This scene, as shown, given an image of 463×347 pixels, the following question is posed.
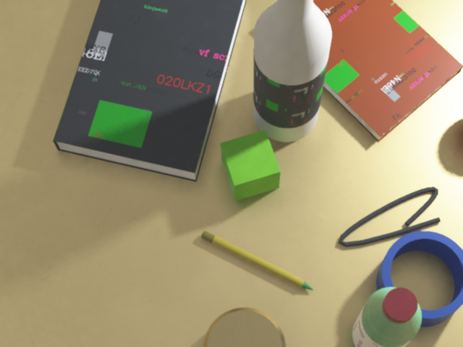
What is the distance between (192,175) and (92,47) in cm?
19.5

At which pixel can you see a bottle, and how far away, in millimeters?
(388,319), 841 millimeters

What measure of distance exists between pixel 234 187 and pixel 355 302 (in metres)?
0.18

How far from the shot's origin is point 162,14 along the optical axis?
109.1cm

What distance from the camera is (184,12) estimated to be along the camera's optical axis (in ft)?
3.58

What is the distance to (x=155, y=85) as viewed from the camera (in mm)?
1058

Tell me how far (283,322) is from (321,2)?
1.267ft

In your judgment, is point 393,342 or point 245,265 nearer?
point 393,342

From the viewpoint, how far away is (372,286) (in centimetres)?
100.3

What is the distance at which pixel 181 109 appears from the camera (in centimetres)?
104.7

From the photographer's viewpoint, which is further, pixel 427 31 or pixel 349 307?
pixel 427 31

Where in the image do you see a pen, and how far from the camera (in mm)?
(255,260), 1006 mm

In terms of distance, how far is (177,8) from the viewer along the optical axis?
3.586 ft

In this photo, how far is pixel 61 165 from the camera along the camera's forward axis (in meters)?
1.06

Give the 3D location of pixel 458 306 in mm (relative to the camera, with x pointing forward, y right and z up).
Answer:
(946, 232, -136)

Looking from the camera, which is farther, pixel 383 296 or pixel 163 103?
pixel 163 103

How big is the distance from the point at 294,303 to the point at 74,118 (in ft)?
1.06

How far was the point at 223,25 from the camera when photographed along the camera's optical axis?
3.555ft

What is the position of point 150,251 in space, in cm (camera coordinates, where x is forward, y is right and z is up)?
(102.2, -9.0, -8.6)
